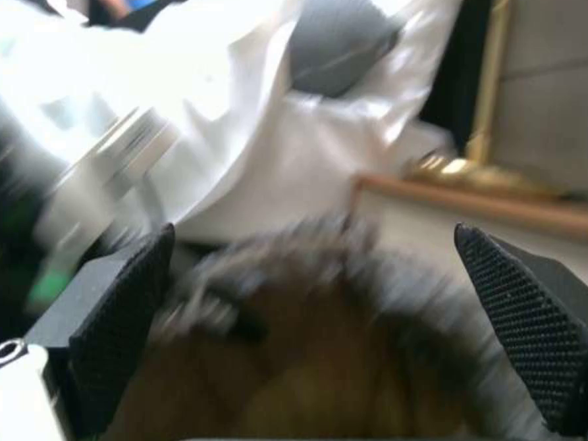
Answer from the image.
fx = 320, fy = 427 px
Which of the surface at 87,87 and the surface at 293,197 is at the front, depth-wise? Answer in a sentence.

In the depth comparison of the surface at 87,87 and the surface at 293,197, the closer one is the surface at 87,87.

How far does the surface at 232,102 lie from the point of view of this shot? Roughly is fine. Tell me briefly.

The depth of the surface at 232,102 is 39 cm.

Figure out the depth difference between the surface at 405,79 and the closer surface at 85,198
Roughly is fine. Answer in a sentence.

From the camera, the surface at 405,79 is more distant than the surface at 85,198 by 46 cm.

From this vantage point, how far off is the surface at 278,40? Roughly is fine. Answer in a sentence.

The distance between the lens and the surface at 278,40 is 40 cm.

